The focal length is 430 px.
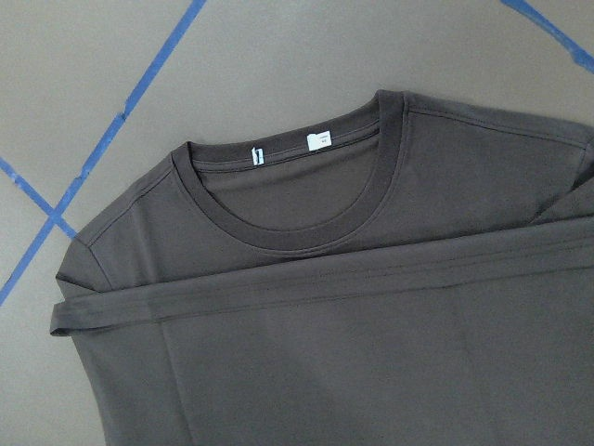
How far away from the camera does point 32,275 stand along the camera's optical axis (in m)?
0.439

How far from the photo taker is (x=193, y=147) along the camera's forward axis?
37.5 centimetres

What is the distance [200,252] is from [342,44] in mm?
213

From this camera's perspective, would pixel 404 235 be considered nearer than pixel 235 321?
Yes

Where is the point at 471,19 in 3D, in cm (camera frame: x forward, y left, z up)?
(31.0, -12.6, 14.6)

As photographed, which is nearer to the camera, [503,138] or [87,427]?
[503,138]

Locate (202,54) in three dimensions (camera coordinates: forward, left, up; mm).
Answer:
(365, 81, 142)

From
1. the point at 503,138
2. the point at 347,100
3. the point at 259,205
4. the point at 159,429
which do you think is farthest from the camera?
the point at 159,429

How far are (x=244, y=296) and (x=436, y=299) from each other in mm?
161

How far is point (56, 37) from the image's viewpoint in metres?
0.398

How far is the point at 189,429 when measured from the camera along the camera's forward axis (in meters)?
0.408

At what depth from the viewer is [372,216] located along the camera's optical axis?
1.132 feet

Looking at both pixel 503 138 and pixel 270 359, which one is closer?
pixel 503 138

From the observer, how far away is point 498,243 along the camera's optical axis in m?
0.321

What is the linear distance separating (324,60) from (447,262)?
18.5 cm

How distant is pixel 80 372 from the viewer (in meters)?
0.438

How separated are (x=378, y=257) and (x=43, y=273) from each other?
336 millimetres

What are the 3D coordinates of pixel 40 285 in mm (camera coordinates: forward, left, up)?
(438, 263, -65)

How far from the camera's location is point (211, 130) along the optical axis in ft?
1.216

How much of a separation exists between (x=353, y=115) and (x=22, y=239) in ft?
1.161

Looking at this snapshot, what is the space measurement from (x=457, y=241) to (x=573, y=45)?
6.16 inches

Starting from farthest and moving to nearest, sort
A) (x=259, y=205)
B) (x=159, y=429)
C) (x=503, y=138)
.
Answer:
(x=159, y=429) → (x=259, y=205) → (x=503, y=138)

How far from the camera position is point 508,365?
0.331 m
